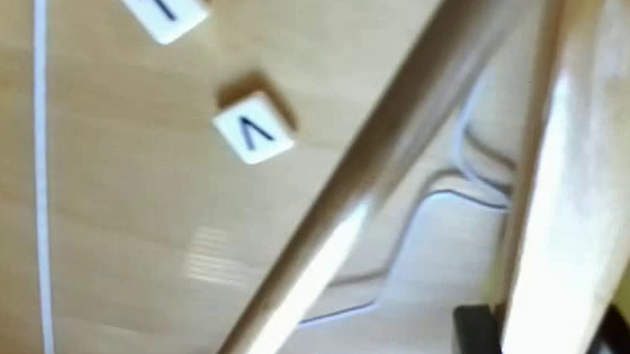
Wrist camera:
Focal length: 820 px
**Question:** How much more depth does the surface at 101,148 have than the surface at 463,326? [centimetres]
**Answer:** 13.1 cm.

**Question:** what is distance between the surface at 141,59 and the surface at 483,329
[centimetres]
**Answer:** 14.8 cm.

**Question:** What's the depth to the surface at 141,59? [centimetres]
**Answer:** 25.4 cm.

**Question:** How far does the camera sit from the surface at 483,329? [centimetres]
**Answer:** 14.8 cm.

**Question:** Tell me the distance from the camera to the surface at 135,103. [centimetres]
**Answer:** 26.6 cm.

**Question:** How much distance lies between the surface at 463,326 and the surface at 135,103, point to point? [centimetres]
**Answer:** 15.0 cm.

**Question:** Please give distance of the surface at 126,201 from the surface at 40,177. [centimetres]
**Answer:** 3.2 cm.

**Question:** What's the z-distance of the surface at 40,177 from the camera? [centimetres]
**Answer:** 29.9 cm.

